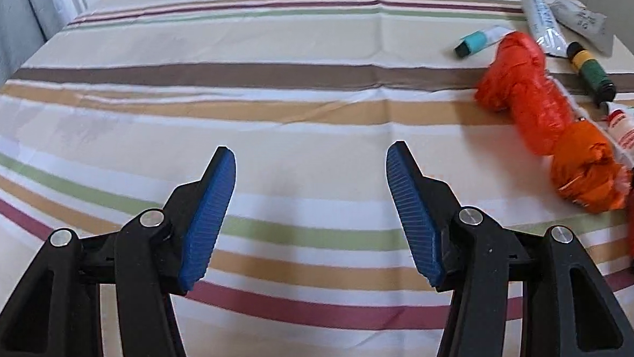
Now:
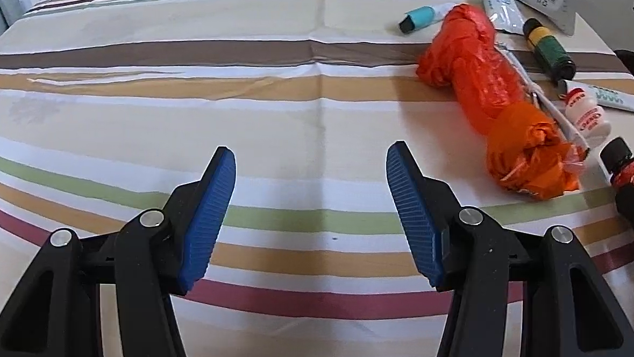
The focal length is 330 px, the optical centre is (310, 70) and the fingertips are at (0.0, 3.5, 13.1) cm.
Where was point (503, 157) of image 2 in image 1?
[564, 171]
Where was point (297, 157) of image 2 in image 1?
[371, 180]
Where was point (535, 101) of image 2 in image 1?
[585, 123]
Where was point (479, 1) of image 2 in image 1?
[524, 24]
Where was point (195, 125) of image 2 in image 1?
[267, 149]
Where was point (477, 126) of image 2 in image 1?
[535, 148]
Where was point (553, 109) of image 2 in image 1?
[599, 129]
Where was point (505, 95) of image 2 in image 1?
[559, 118]
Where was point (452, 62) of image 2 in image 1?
[510, 88]
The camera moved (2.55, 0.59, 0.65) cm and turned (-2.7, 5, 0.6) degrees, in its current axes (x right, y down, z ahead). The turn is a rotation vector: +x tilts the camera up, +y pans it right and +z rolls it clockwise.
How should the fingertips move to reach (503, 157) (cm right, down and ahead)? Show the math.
Same point in image 1: (564, 171)
Lens distortion: too large to triangulate
Depth by eye ≈ 13.9 cm
Right of the camera ≈ 9.6 cm
Down from the camera ≈ 4.3 cm
Offset = (right, down, depth) − fingertips = (9.6, 4.3, 13.9) − (0.0, 3.5, 13.1) = (9.6, 0.8, 0.8) cm
Between the fingers? no
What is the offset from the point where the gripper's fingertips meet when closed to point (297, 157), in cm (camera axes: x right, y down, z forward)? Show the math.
Same point in image 1: (371, 180)
Lens distortion: too large to triangulate
Depth by eye ≈ 17.3 cm
Right of the camera = (x − centre x) × depth ÷ focal length = (297 − 310) × 17.3 ÷ 330 = -0.7 cm
Down from the camera = (y − centre y) × depth ÷ focal length = (157 − 70) × 17.3 ÷ 330 = 4.6 cm
Offset = (right, down, depth) − fingertips = (-0.7, 4.6, 17.3) − (0.0, 3.5, 13.1) = (-0.7, 1.1, 4.2) cm
Between the fingers? no
